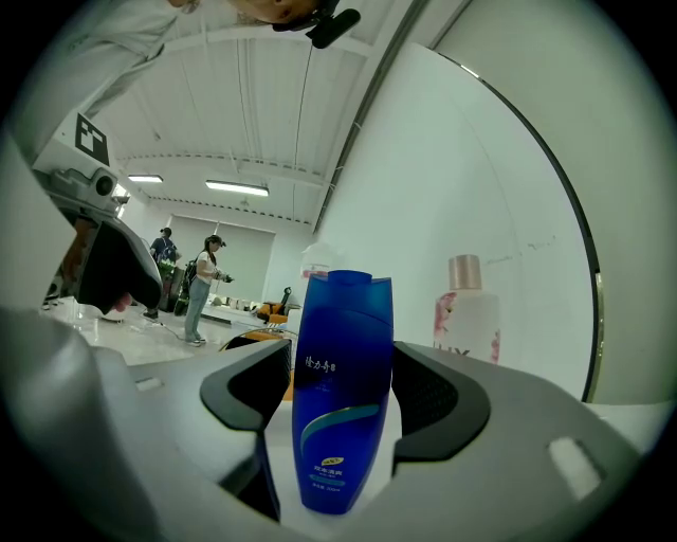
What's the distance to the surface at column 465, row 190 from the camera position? Close to 25.2 centimetres.
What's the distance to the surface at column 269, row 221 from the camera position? Close to 367.6 centimetres.
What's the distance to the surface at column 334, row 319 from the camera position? Close to 8.9 centimetres.
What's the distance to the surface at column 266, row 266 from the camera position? Close to 352.6 centimetres.
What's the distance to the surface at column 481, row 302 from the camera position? Close to 9.9 centimetres.
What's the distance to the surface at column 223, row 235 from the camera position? Close to 333.5 centimetres.
